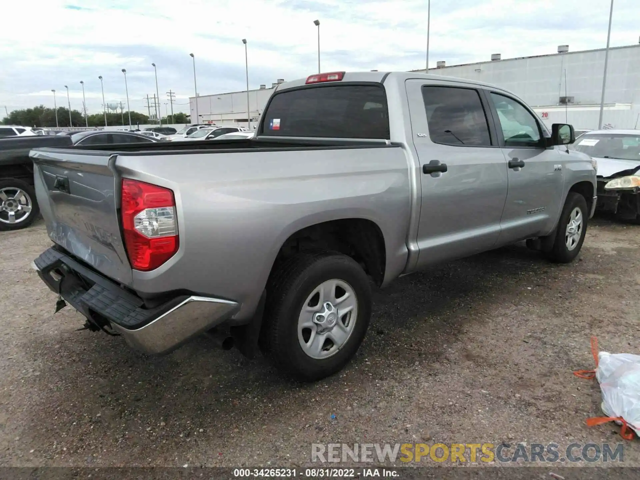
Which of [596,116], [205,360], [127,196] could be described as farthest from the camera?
[596,116]

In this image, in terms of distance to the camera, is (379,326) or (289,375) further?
(379,326)

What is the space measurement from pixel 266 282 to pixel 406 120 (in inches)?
62.2

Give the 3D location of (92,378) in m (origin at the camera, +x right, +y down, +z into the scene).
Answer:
(-1.49, 0.91, 3.08)

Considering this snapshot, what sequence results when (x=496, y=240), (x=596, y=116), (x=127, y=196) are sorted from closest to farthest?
1. (x=127, y=196)
2. (x=496, y=240)
3. (x=596, y=116)

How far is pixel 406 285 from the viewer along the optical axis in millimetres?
4793

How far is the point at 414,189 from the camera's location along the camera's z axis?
3211 millimetres

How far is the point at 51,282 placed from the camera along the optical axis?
2.98 meters

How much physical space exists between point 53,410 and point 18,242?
193 inches

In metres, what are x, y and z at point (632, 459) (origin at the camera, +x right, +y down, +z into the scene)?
(1.56, 1.09, 2.34)

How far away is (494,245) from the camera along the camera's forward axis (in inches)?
165

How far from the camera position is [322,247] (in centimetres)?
314

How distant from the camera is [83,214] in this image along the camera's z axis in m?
2.55

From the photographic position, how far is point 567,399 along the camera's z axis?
2822 mm

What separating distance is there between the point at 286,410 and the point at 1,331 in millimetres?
2627

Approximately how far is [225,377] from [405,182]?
5.81 feet

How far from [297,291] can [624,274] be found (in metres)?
4.23

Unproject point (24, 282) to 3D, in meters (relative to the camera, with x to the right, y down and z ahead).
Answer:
(-3.13, 0.45, 4.96)

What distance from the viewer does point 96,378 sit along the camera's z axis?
3084mm

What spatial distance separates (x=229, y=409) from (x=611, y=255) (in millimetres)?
5253

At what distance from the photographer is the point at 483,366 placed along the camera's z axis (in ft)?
10.5

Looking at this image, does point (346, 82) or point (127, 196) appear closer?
point (127, 196)
